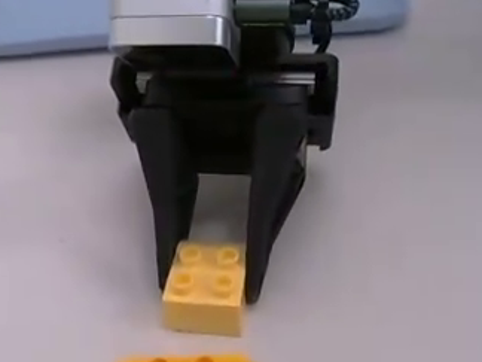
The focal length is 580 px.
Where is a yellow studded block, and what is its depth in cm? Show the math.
Position in the image: (203, 303)
Endpoints: (201, 332), (206, 245)
Span in the image = sqrt((206 - 201)**2 + (332 - 245)**2) = 87 px
Physical span ~ 3.7 cm
Distance from the camera = focal length * physical span / span in the image = 580 * 3.7 / 87 = 24.7 cm
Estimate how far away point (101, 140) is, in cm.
36.3
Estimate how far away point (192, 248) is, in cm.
24.9
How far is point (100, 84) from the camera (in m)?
0.420
